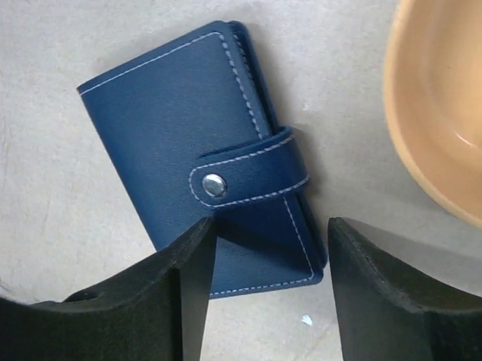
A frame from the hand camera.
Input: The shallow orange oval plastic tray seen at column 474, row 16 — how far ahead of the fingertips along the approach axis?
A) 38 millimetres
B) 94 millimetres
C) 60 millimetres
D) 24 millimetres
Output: D
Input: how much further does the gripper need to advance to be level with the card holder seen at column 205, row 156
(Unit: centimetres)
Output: 1.4 centimetres.
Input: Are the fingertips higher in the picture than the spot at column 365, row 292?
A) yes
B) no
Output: A
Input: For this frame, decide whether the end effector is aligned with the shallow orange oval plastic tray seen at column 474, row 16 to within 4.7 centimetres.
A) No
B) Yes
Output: A
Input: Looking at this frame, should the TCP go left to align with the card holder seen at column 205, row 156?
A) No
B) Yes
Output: B
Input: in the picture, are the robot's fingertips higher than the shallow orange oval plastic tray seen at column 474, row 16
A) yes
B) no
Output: B
